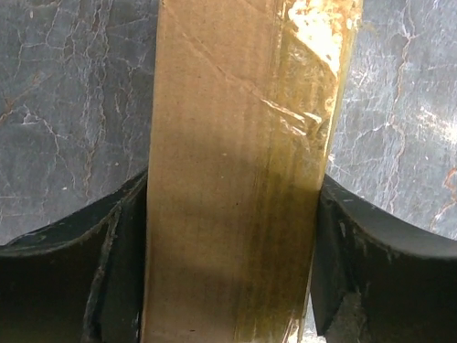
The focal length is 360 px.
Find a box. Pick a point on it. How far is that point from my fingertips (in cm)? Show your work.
Where the fingertips would meet: at (229, 172), depth: about 14.9 cm
Box: at (257, 32), depth: about 9.5 cm
Forward = object depth - fingertip depth = 9.5 - 14.9 = -5.4 cm
Right of the fingertips: about 0.8 cm
Down from the fingertips: about -4.4 cm
Straight-line distance = sqrt(forward^2 + right^2 + down^2) = sqrt((-5.4)^2 + 0.8^2 + (-4.4)^2) = 7.0 cm
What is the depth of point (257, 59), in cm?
9.7
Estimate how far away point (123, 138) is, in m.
0.19
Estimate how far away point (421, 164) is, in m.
0.23
